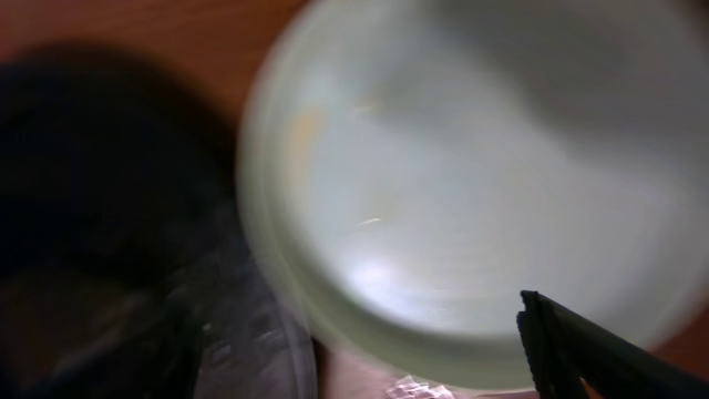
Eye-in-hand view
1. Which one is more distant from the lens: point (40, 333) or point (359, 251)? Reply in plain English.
Comparing how far point (40, 333) and point (359, 251) are from the camera, the farther is point (40, 333).
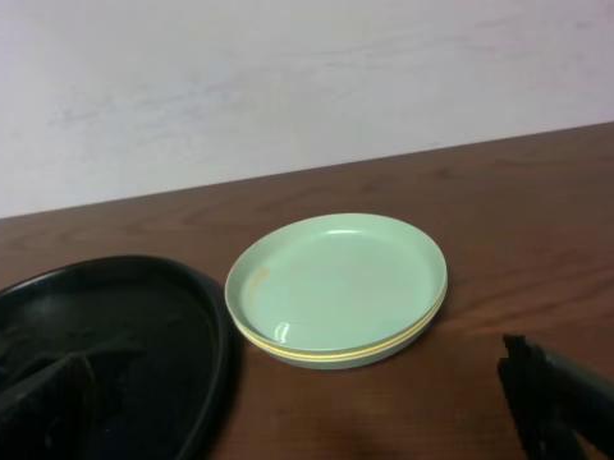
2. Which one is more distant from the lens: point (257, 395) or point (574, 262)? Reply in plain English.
Comparing how far point (257, 395) and point (574, 262) are from the camera, the farther is point (574, 262).
